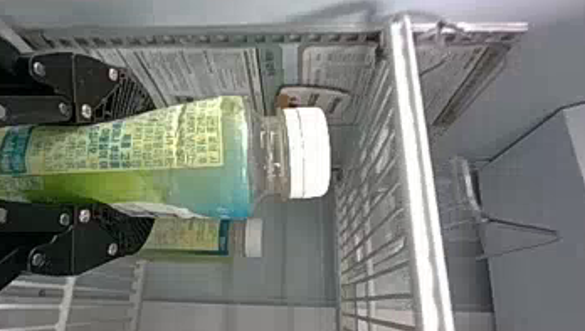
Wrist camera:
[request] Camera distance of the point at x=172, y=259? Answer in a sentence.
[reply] Seen from the camera, the point at x=172, y=259 lies at a depth of 0.370 m.
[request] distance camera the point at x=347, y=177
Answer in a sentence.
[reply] Measured from the camera, the point at x=347, y=177 is 0.462 m away.
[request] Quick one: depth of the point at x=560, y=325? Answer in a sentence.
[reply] As far as I can tell, the point at x=560, y=325 is 0.368 m from the camera.
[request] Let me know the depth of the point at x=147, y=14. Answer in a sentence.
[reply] The distance from the camera to the point at x=147, y=14 comes out to 0.254 m.
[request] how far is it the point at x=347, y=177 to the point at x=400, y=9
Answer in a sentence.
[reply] The estimated distance from the point at x=400, y=9 to the point at x=347, y=177 is 0.242 m.
